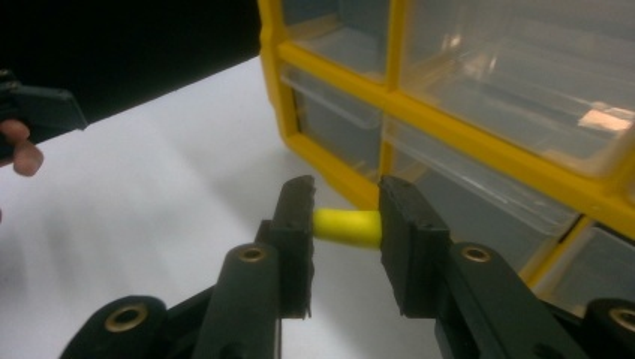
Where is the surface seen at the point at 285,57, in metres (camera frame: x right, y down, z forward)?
(-0.027, -0.103, 0.276)

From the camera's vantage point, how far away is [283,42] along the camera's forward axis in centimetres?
27.5

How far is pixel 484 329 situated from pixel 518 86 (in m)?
0.137

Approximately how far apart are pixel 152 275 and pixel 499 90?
27.5cm

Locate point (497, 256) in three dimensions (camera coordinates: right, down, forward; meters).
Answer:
(0.038, 0.016, 0.069)

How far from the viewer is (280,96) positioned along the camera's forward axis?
308 millimetres

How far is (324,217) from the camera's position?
3.30 inches

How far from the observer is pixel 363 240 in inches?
3.31

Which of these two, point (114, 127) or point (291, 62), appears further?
point (114, 127)

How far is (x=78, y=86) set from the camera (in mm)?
411

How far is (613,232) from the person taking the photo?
0.464 ft

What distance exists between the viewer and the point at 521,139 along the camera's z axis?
0.520ft

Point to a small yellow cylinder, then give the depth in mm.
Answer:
[346, 226], 83 mm

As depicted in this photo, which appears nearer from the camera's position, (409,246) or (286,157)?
(409,246)

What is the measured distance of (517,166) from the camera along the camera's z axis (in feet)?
0.515

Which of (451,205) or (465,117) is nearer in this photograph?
(465,117)

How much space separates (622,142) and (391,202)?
113mm

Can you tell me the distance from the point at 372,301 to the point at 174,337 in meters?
0.194
